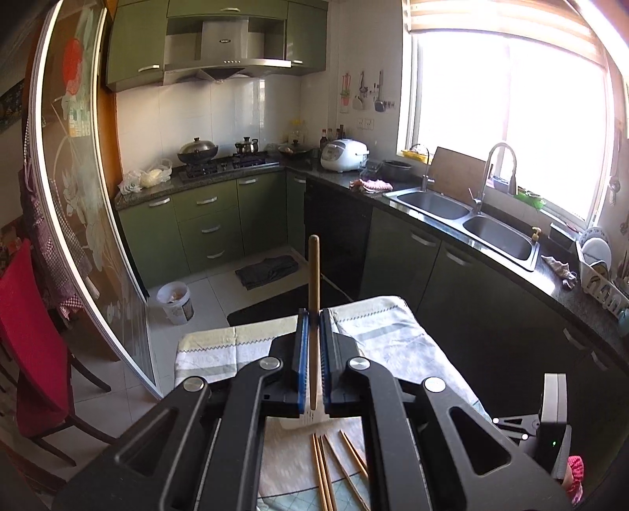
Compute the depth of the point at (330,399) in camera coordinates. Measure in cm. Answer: That's 7 cm.
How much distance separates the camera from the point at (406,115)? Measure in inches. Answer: Around 56 in.
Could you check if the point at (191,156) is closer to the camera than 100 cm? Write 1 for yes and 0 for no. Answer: 0
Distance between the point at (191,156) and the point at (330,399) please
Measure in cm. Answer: Around 184 cm.
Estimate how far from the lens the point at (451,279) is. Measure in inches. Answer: Roughly 35 in from the viewpoint.
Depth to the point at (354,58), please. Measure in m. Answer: Maybe 1.46 m.
